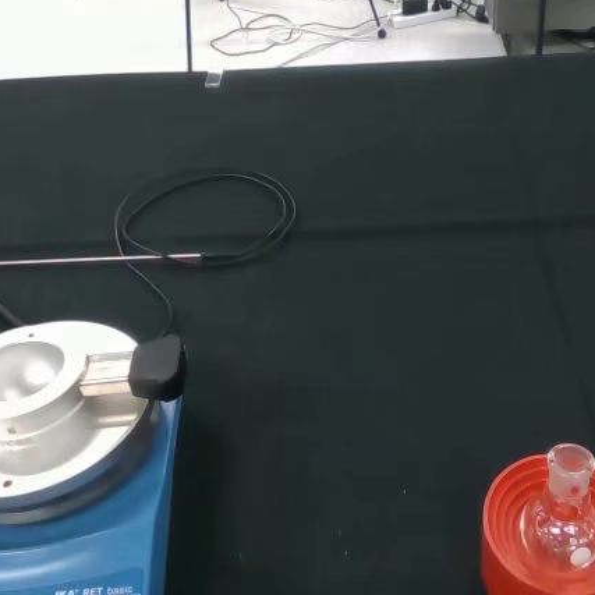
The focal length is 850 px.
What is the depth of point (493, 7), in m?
2.30
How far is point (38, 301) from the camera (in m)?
0.73
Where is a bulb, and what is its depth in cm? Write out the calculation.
Position in the image: (562, 526)
Edge pixels: (526, 507), (594, 507)
Size in pixels = 594 - 526 = 68 px
Actual size: about 4.0 cm
Distance = focal length * actual size / size in pixels = 850 * 4.0 / 68 = 50.0 cm
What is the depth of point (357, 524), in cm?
56.3
